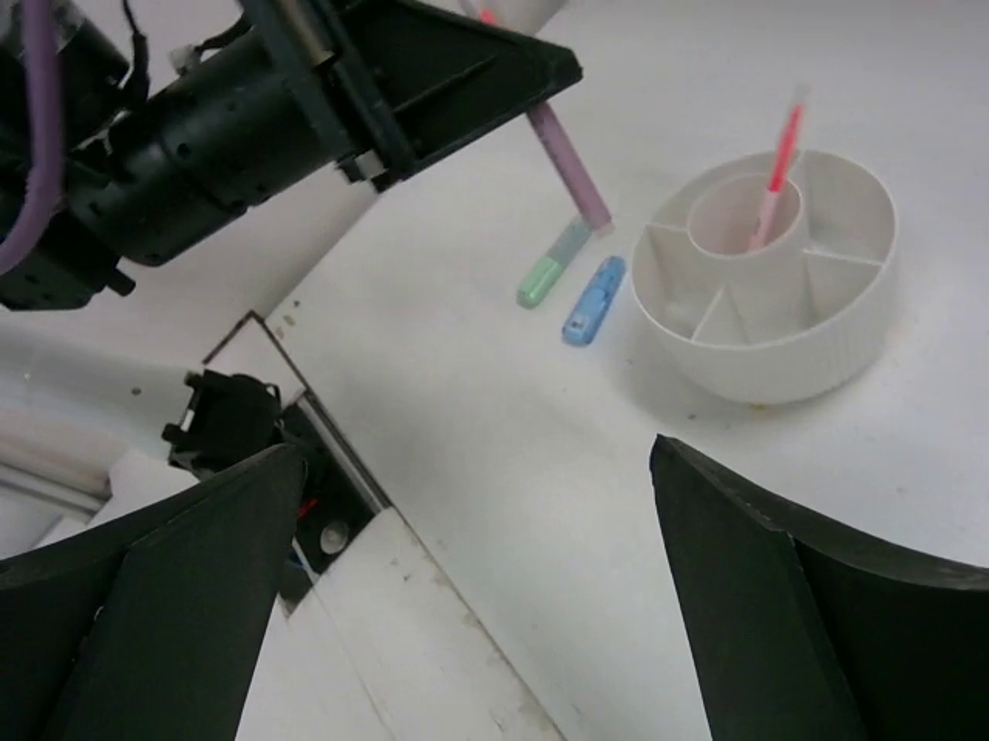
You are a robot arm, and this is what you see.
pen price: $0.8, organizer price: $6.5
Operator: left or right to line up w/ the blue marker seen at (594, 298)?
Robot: Right
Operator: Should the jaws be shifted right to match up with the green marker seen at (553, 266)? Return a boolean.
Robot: True
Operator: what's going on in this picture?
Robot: a black robot gripper holds a pinkish-purple stick over a white table, near a round white organizer with a pink pen-like item in it and a green and a blue item lying beside it.
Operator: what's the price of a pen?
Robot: $0.8
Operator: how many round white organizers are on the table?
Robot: just one
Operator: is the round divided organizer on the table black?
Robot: no, it's white
